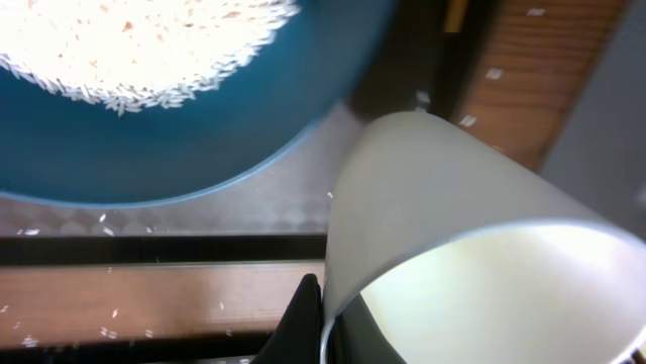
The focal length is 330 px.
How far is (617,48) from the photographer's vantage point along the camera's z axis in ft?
0.544

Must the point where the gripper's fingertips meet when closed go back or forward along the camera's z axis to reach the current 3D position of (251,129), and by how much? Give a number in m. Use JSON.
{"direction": "forward", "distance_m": 0.040}

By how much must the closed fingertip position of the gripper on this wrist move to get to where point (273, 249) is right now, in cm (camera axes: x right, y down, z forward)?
(-3.1, 1.1, 12.3)

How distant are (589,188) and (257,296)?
0.765 ft

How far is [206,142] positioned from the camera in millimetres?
142

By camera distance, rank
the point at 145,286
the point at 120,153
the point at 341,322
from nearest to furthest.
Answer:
the point at 341,322 < the point at 120,153 < the point at 145,286

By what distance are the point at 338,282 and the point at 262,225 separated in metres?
0.139

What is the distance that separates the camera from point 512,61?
170 mm

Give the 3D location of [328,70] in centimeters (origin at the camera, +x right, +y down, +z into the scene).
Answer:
(0.3, -4.0, 11.8)

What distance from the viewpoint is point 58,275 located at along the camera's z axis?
22.0cm

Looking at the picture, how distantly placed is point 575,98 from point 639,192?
2.38 inches

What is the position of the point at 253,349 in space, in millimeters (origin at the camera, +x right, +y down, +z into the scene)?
(-59, 150, 289)

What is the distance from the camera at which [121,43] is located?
13.5 cm

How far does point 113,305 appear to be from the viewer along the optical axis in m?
0.245

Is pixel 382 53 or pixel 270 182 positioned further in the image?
pixel 270 182

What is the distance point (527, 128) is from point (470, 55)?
0.070 meters

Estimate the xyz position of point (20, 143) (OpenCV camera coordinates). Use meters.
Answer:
(-0.119, -0.015, 0.129)

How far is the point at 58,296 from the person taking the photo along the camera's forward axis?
23.2 cm

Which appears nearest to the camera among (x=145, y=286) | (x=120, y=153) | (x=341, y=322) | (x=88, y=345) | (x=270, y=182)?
(x=341, y=322)

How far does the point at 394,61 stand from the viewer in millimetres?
160

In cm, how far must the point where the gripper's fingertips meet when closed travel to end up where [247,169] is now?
5.6

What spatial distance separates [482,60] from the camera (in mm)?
167

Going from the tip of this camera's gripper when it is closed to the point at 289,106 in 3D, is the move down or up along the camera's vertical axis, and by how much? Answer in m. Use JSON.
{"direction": "up", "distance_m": 0.064}

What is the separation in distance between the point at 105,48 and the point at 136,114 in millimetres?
29

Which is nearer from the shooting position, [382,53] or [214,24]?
[214,24]

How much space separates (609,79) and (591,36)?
2.4cm

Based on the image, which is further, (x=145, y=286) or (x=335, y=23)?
(x=145, y=286)
